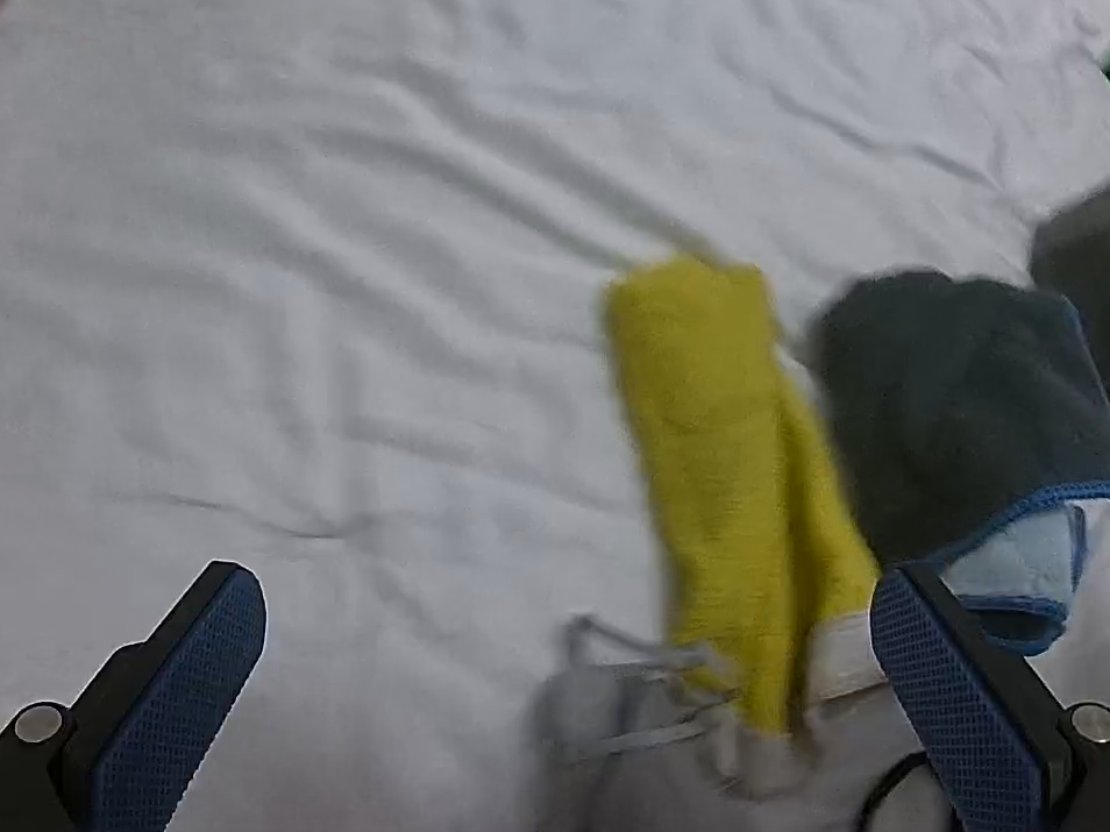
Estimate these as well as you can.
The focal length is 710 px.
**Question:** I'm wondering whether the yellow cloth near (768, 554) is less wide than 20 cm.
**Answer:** yes

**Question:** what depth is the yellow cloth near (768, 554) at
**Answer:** 21.9 cm

